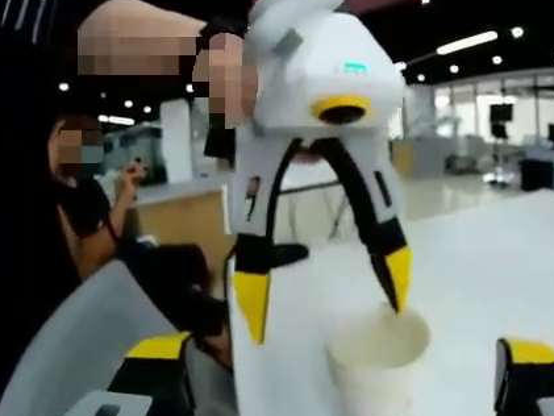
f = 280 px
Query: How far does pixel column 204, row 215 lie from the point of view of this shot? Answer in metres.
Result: 1.988 metres
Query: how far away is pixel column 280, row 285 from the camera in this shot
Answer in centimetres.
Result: 48.0 centimetres
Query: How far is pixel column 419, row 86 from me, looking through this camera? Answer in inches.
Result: 194.8 inches
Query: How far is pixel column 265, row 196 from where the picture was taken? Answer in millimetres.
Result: 169 millimetres
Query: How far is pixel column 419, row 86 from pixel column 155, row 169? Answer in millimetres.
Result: 5822 millimetres
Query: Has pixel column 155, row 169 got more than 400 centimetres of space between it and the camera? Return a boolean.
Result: true
